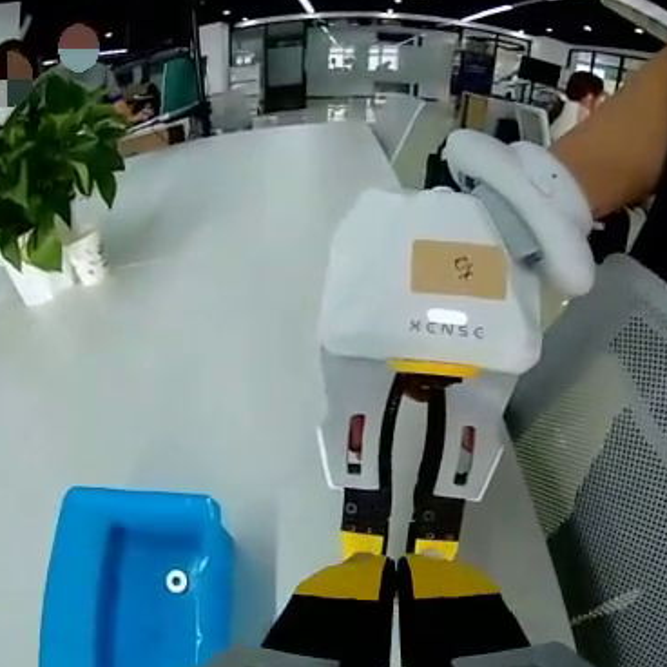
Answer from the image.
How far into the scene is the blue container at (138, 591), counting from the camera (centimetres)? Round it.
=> About 19 centimetres.
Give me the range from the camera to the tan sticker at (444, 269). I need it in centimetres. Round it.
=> About 9 centimetres.
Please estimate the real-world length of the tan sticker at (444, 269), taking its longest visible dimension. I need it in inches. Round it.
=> About 1 inch.
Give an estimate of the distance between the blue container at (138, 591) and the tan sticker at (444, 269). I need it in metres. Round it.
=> About 0.27 metres.
